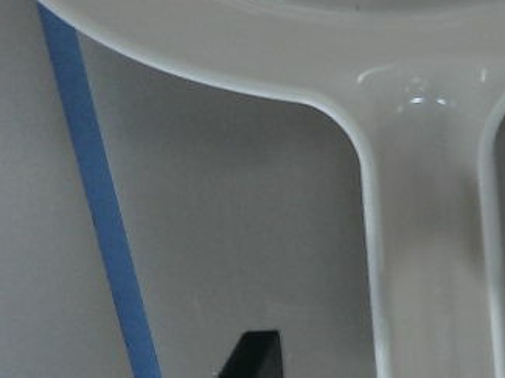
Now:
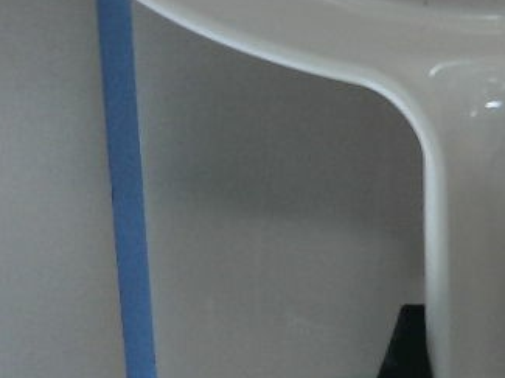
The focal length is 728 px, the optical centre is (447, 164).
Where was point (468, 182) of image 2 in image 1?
[395, 179]
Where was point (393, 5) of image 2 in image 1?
[314, 23]
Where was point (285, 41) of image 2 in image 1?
[222, 82]
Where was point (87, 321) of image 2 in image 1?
[90, 334]
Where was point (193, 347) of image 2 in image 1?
[188, 343]
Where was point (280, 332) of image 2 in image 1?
[263, 318]
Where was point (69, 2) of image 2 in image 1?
[22, 58]
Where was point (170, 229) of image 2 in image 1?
[149, 244]
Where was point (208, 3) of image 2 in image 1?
[151, 58]
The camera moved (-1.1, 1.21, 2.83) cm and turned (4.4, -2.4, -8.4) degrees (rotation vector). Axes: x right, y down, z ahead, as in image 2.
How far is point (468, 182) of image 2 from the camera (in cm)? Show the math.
Match in image 1: (395, 179)
Lens distortion: small
Corrected for the turn = (395, 179) rotated by (-4.4, 2.4, 8.4) degrees = (420, 229)
Parallax in x = 420 - 468 = -48 px
Pixels from centre = 420 - 447 = -27 px
Depth = (focal length * move right - pixels from centre * move ahead) / parallax = (728 * (-1.1) - (-27) * 2.83) / (-48) = (-800.8 - (-76.41)) / (-48) = -724.39 / (-48) = 15.1 cm
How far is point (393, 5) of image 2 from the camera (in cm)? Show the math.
Match in image 1: (314, 23)
Lens distortion: small
Corrected for the turn = (314, 23) rotated by (-4.4, 2.4, 8.4) degrees = (364, 65)
Parallax in y = 65 - 5 = 60 px
Pixels from centre = 65 - 164 = -99 px
Depth = (focal length * move down - pixels from centre * move ahead) / parallax = (728 * 1.21 - (-99) * 2.83) / 60 = (880.88 - (-280.17)) / 60 = 1161.05 / 60 = 19.4 cm
